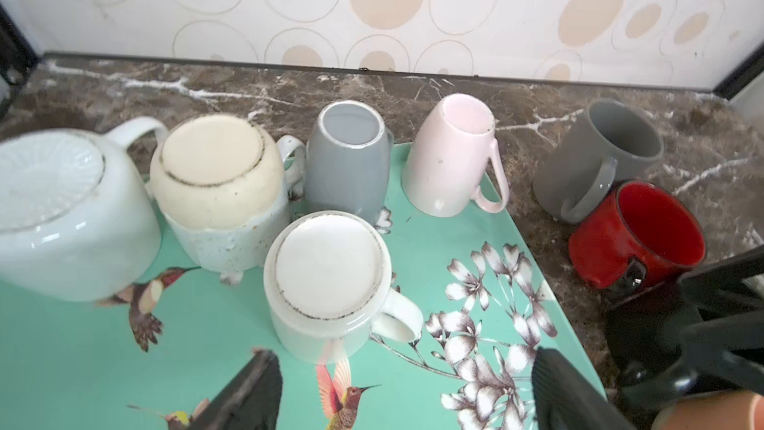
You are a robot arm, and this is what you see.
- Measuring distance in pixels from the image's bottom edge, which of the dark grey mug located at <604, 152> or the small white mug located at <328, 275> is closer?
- The small white mug
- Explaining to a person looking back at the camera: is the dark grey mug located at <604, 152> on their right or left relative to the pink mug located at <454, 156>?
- Left
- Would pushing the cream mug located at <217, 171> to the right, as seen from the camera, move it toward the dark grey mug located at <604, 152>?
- Yes
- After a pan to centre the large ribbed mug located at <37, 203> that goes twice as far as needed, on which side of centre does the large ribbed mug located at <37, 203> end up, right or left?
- Right
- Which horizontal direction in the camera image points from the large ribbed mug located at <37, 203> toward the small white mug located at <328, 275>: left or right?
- Right
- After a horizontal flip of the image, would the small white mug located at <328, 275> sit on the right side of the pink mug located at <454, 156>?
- Yes
